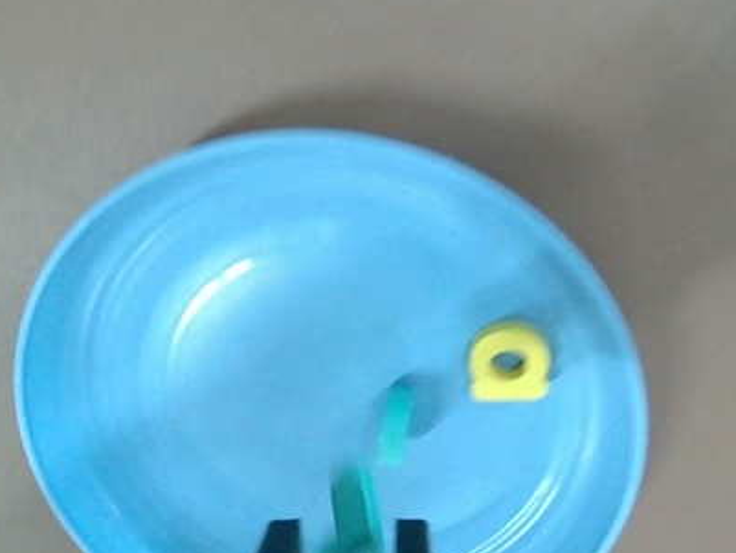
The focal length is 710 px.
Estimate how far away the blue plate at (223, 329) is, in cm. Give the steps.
Actual size ≈ 19.2 cm
Edge pixels: (35, 287), (630, 505)
Size in pixels = √((630 - 35)² + (505 - 287)²) = 634 px
Distance = focal length · actual size / size in pixels = 710 · 19.2 / 634 = 21.5 cm
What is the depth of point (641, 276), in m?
0.22
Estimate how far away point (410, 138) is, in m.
0.21
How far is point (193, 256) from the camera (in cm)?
22.1
